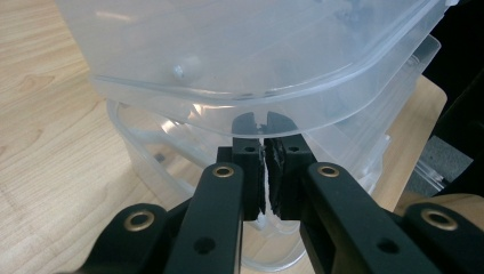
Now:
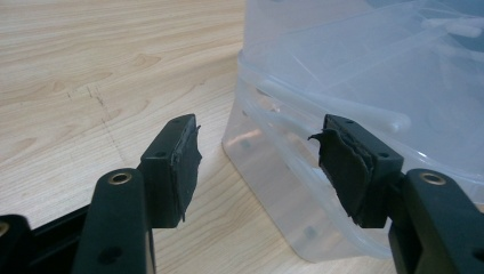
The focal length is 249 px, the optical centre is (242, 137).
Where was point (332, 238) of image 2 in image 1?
hidden
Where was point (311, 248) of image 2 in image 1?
hidden
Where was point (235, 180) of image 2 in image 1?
[149, 200]
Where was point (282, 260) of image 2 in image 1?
out of view
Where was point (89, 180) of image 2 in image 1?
out of view
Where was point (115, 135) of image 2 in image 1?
[0, 177]
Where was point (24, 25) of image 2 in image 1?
out of view
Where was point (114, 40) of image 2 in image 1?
out of view
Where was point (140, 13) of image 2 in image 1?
[24, 25]
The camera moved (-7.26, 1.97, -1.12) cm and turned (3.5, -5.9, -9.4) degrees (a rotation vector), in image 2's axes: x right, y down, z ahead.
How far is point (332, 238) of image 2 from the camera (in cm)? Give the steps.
In image 1: hidden, so can't triangulate
Estimated depth ≈ 19.2 cm
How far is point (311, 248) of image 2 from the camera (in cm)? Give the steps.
In image 1: hidden, so can't triangulate
Estimated depth ≈ 22.5 cm
